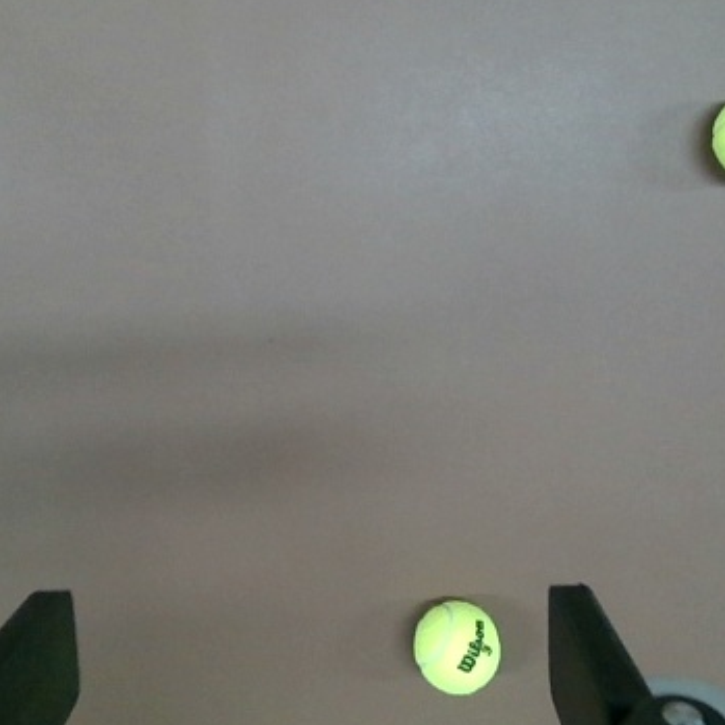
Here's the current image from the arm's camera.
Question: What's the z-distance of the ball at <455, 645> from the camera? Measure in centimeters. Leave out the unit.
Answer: 60.9

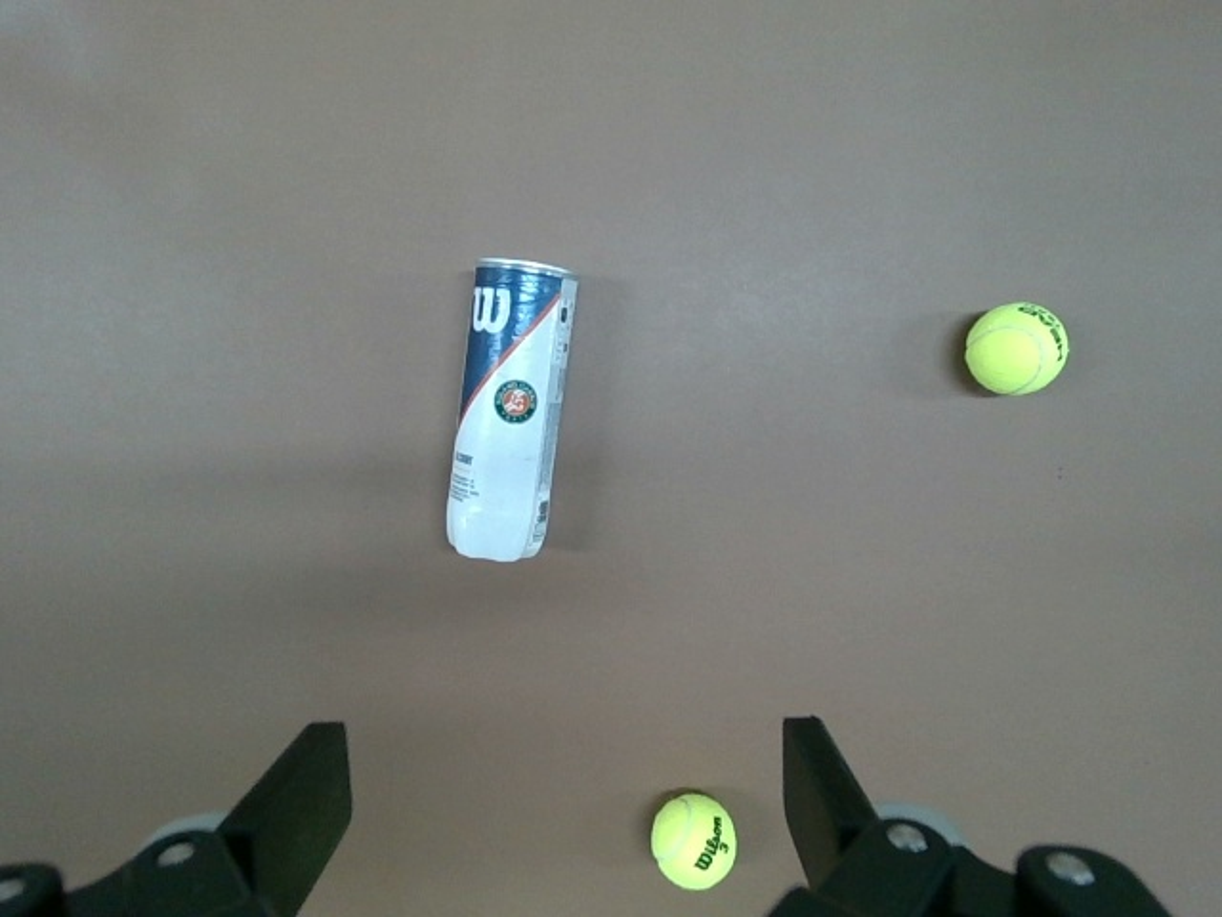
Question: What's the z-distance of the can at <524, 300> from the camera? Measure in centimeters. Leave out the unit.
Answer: 50.3

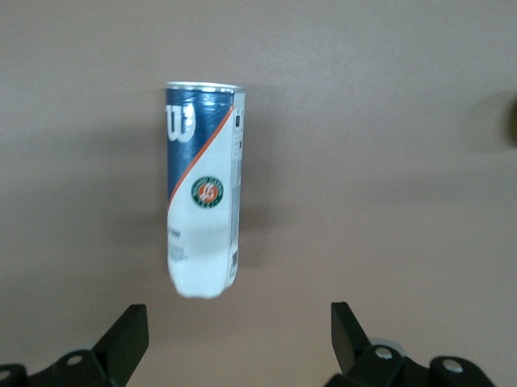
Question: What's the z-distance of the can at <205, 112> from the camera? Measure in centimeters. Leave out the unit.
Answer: 27.3

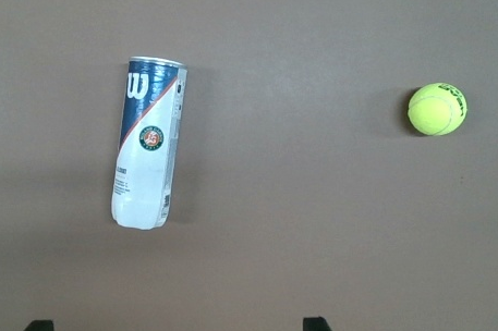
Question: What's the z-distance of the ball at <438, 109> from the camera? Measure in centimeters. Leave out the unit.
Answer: 50.9

